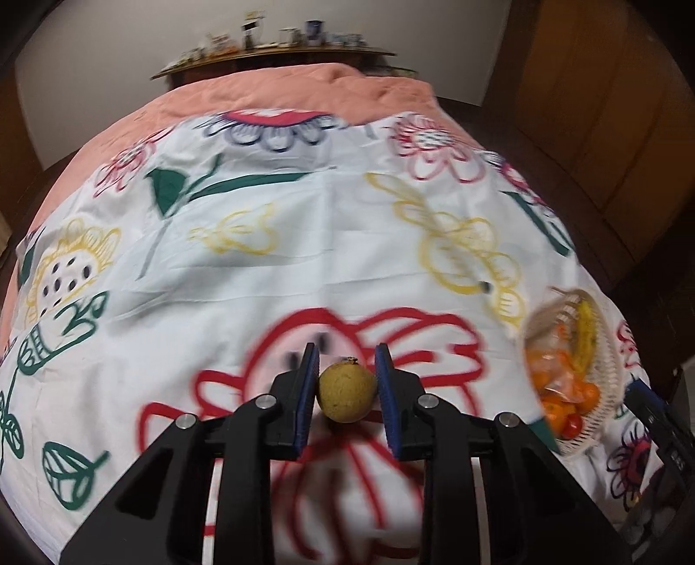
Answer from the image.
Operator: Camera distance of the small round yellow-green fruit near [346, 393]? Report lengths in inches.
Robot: Roughly 4.3 inches from the viewpoint.
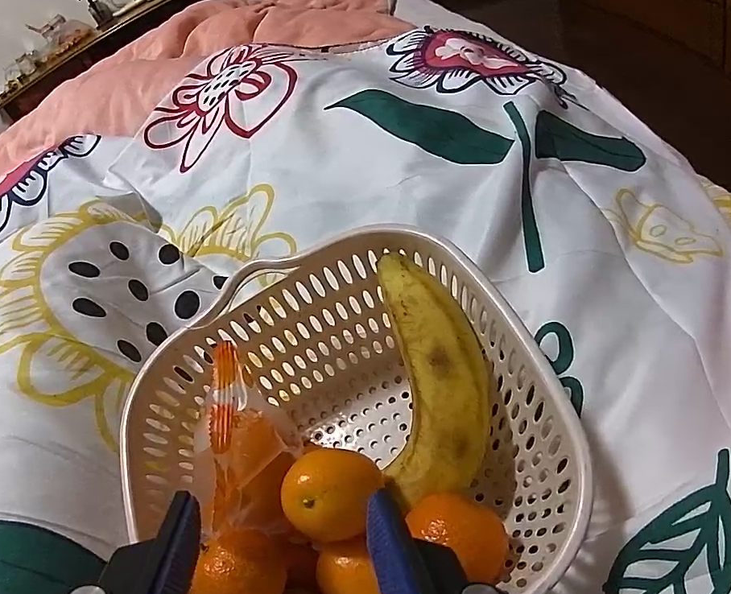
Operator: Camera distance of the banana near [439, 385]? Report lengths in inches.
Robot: Roughly 7.2 inches from the viewpoint.
